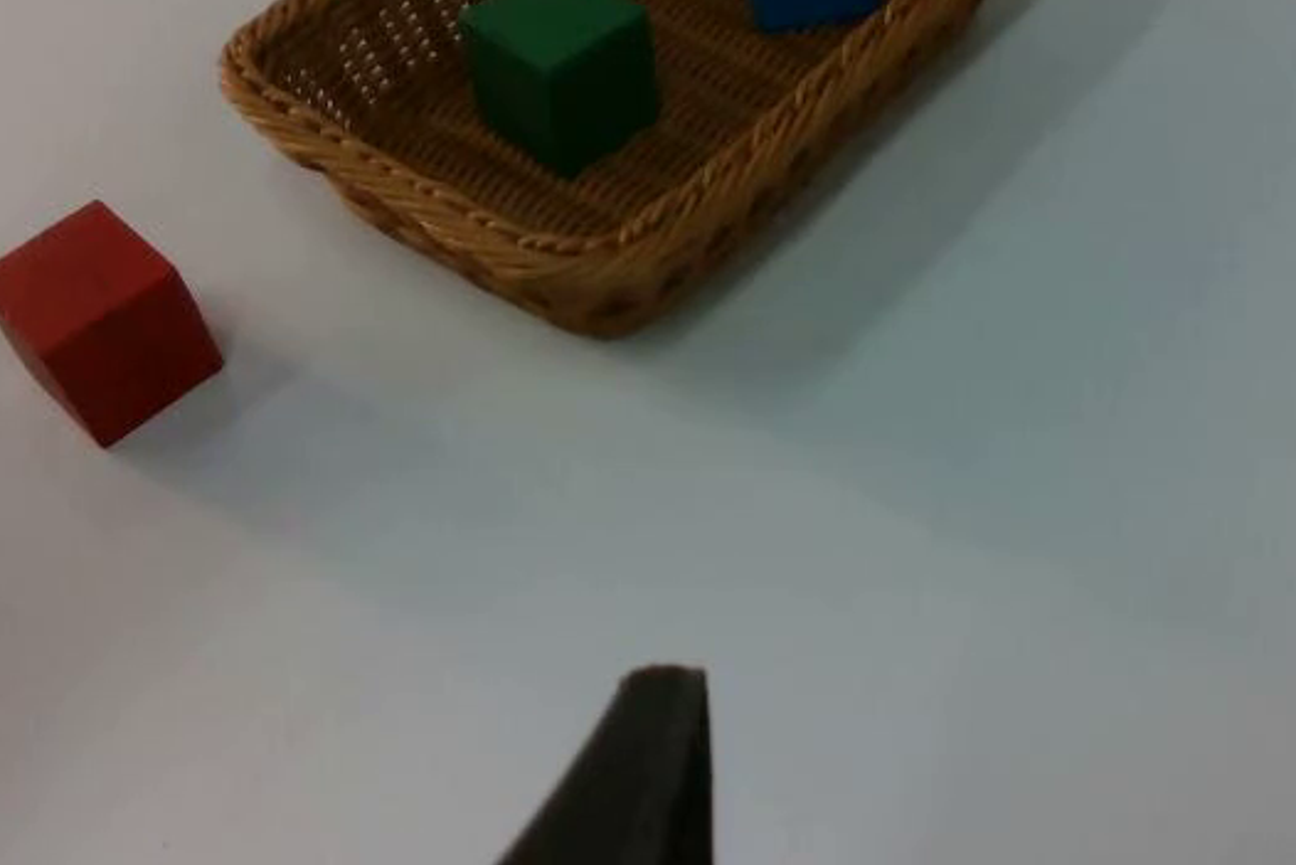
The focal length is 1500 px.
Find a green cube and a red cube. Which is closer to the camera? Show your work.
Green cube: at (558, 43), depth ≈ 52.4 cm
Red cube: at (92, 306), depth ≈ 47.2 cm
Compare the depths: 47.2 < 52.4
Answer: red cube
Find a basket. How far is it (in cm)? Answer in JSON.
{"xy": [348, 72], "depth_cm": 56.1}
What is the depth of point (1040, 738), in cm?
41.4
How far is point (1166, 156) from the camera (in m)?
0.56
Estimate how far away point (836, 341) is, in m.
0.51
